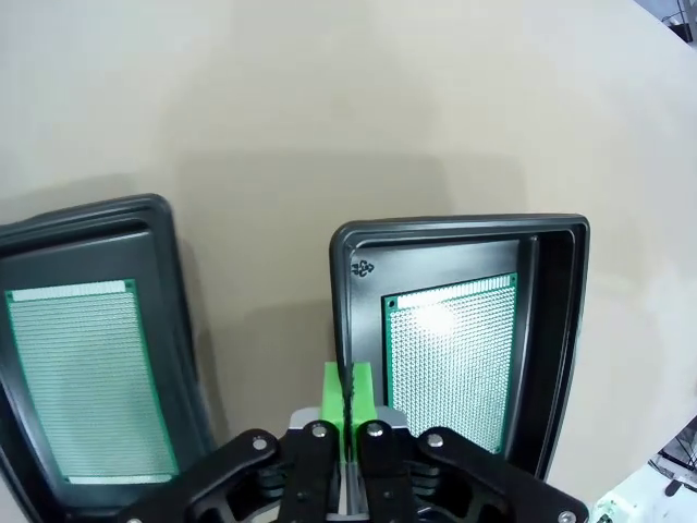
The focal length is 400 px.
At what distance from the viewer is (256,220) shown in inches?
7.52

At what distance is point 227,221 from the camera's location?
0.612 feet

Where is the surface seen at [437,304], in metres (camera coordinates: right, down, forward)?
(0.038, 0.017, 0.166)

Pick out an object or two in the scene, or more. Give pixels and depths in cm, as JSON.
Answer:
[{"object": "green BCB", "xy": [87, 380], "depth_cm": 16.9}]

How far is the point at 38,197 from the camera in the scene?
0.152 m

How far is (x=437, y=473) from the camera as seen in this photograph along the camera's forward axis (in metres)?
0.095

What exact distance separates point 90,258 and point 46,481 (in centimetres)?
14.5

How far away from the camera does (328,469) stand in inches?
3.68

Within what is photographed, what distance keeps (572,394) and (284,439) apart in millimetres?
290

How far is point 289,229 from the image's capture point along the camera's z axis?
0.197 m

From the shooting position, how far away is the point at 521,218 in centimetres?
14.6

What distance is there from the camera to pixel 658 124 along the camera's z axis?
30.0cm

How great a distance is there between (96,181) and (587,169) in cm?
33.0

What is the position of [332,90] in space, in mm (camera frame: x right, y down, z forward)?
(-9, -93, 194)

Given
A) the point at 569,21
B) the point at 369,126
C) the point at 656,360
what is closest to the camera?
the point at 369,126

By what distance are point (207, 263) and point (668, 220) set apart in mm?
436

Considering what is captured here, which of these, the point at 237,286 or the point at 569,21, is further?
the point at 569,21

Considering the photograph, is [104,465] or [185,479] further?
[104,465]
